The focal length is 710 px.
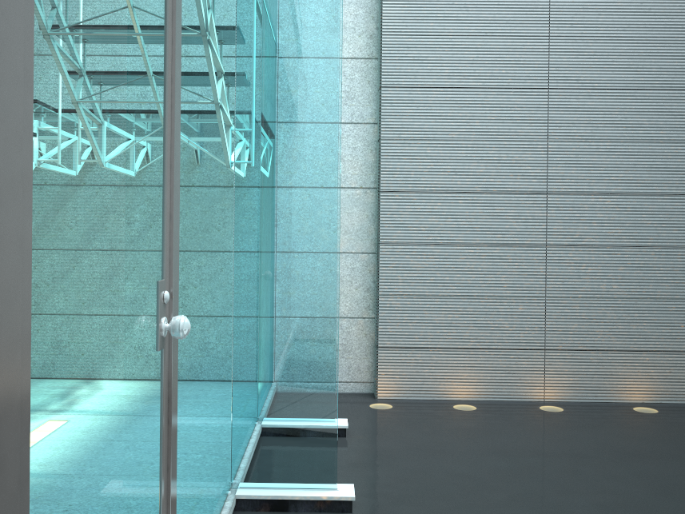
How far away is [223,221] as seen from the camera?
7.43 ft

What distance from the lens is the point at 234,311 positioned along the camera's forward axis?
251cm

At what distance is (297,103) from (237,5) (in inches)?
16.0

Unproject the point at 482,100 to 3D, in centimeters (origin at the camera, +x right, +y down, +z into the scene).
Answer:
(83, -93, 423)

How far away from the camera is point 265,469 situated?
8.30ft

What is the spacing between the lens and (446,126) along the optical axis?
4.22 meters

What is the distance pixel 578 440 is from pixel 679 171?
1825 millimetres

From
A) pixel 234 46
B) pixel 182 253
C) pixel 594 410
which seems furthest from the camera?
pixel 594 410

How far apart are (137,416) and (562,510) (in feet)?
5.99

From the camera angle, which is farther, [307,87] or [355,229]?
[355,229]

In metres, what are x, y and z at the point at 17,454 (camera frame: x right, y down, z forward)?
(-0.35, 0.21, 0.76)

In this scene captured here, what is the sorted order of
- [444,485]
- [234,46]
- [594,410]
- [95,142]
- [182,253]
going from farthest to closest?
[594,410] > [444,485] > [234,46] > [182,253] > [95,142]

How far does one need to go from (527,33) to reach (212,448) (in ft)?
10.5

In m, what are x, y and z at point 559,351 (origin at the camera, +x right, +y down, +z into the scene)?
(1.29, 0.56, 4.26)

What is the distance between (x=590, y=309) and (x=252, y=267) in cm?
252

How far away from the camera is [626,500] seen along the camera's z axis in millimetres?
2676

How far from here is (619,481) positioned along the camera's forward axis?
9.45 feet

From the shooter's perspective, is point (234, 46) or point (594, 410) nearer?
point (234, 46)

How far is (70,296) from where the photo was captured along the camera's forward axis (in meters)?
0.94

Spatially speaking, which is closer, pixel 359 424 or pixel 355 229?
pixel 359 424

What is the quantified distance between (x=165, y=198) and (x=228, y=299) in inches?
38.9

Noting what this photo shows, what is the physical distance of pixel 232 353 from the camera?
2.52 metres

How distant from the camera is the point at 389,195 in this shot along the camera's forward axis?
167 inches
